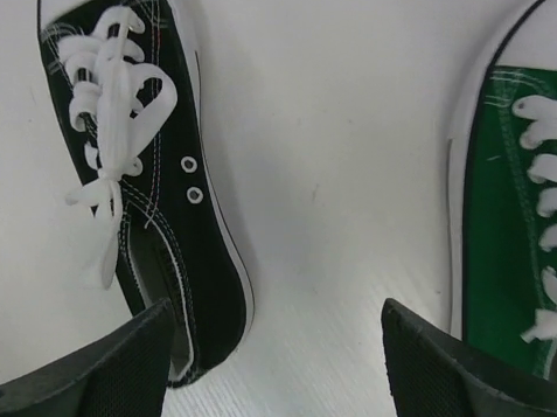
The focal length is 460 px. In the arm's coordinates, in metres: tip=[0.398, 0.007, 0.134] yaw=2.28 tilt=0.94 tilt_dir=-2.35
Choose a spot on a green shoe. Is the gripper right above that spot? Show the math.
Green shoe: pixel (541, 233)
Where the gripper would land: (299, 296)
Gap right in the picture: about 0.113 m
Gap up in the picture: about 0.030 m
Picture right, in the arm's axes = (cos(yaw), sin(yaw)) = (cos(2.28), sin(2.28)) = (-0.651, 0.759)
Picture up, in the arm's axes = (-sin(yaw), cos(yaw)) = (-0.759, -0.651)
Move = gap right * picture right + gap up * picture up = 0.113 * (-0.651, 0.759) + 0.030 * (-0.759, -0.651) = (-0.096, 0.066) m
Goal = tip + move = (0.398, 0.007) + (-0.096, 0.066) = (0.302, 0.073) m
Distance to move = sqrt((-0.096)^2 + 0.066^2) = 0.116 m
Lined up (within 0.02 m)? 0.116 >= 0.02, so no
